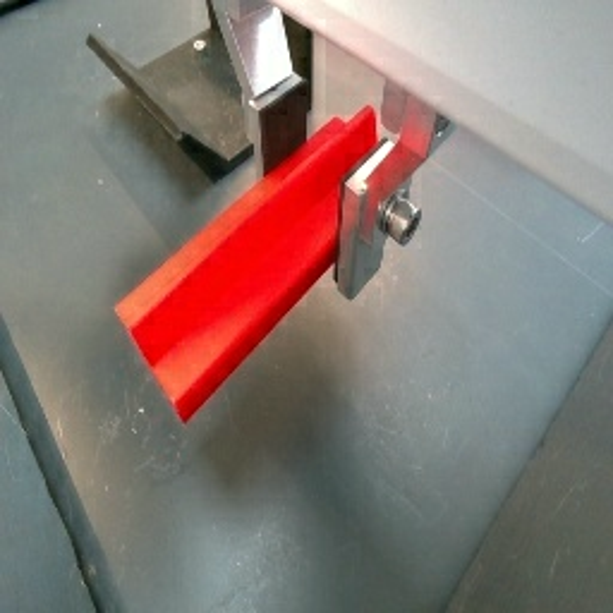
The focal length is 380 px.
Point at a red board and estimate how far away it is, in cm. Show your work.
Position in the image: (204, 310)
Edge pixels: (149, 365), (375, 138)
Span in the image = √((375 - 149)² + (365 - 138)²) = 320 px
Real span ≈ 11.2 cm
Distance from the camera = focal length · real span / span in the image = 380 · 11.2 / 320 = 13.3 cm
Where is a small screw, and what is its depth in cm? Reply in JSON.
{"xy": [398, 219], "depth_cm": 12.0}
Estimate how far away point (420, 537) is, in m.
0.147
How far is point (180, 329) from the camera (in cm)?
12.3
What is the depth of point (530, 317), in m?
0.191
